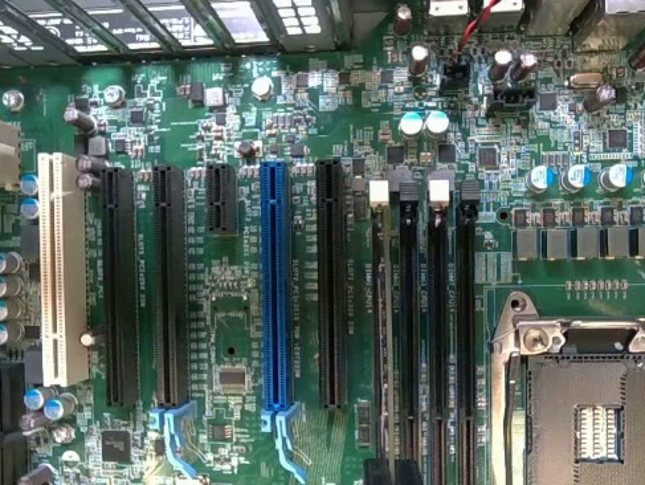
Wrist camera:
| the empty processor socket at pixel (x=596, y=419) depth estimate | 179 mm |
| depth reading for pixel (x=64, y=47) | 202 mm |
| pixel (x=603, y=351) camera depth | 181 mm |
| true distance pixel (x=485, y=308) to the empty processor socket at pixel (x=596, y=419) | 57 mm |
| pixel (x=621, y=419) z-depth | 177 mm |
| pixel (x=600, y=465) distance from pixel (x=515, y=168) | 112 mm |
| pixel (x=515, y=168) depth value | 189 mm |
